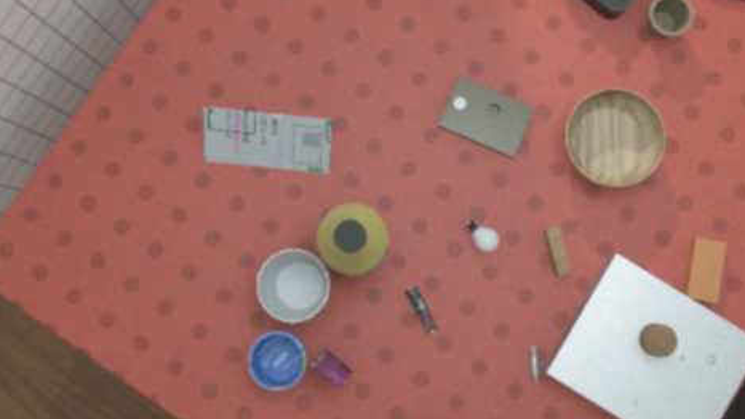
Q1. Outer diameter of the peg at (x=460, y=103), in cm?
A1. 1.3 centimetres

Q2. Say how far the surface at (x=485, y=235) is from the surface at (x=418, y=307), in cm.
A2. 10.3 centimetres

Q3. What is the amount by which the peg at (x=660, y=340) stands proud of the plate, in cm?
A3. 2.3 centimetres

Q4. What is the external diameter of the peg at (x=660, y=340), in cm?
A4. 3.4 centimetres

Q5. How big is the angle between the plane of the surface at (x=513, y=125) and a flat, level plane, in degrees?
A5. 0°

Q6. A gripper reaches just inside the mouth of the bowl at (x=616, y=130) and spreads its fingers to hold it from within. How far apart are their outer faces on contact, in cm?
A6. 10.1 centimetres

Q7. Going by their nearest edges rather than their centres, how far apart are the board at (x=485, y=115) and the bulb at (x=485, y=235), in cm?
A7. 7.8 centimetres

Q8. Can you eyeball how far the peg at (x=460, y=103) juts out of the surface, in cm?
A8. 0.7 centimetres

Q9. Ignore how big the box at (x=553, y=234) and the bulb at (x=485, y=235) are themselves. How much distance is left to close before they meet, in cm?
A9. 5.0 centimetres

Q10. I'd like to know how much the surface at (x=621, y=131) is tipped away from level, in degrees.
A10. 0°

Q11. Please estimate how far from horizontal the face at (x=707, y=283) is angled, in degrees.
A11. 0°

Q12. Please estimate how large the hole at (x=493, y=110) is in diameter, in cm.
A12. 1.6 centimetres

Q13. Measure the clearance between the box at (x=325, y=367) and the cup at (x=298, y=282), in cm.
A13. 3.4 centimetres

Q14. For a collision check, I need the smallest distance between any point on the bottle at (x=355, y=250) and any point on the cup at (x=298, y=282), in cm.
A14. 0.5 centimetres

